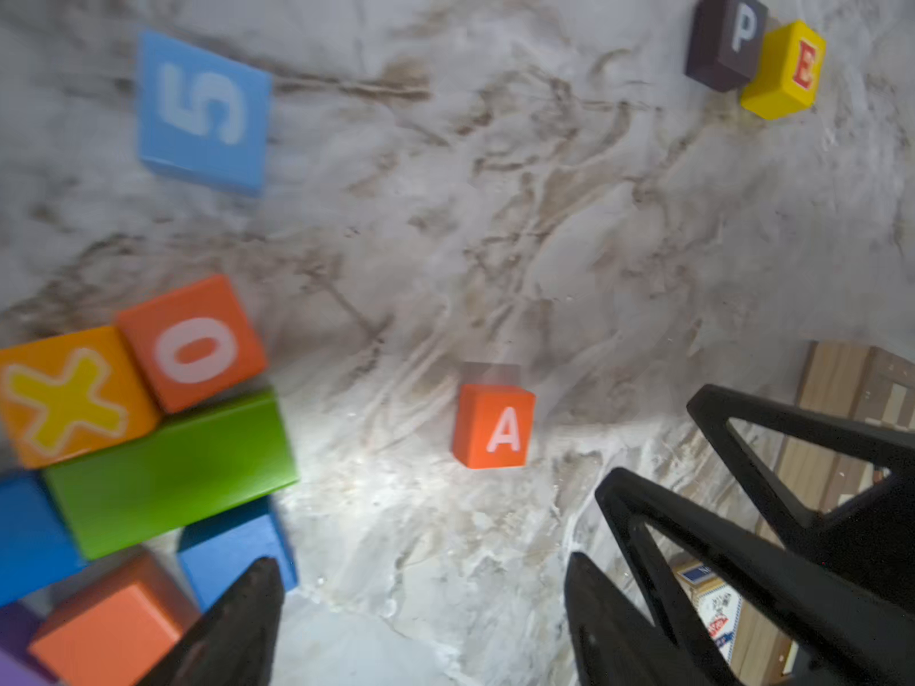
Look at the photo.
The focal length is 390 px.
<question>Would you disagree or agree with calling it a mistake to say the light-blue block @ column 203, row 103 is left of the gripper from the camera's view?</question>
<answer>Disagree</answer>
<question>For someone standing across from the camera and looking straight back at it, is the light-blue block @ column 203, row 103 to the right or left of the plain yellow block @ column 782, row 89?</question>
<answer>Right</answer>
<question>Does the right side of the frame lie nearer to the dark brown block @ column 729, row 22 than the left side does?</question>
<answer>Yes</answer>
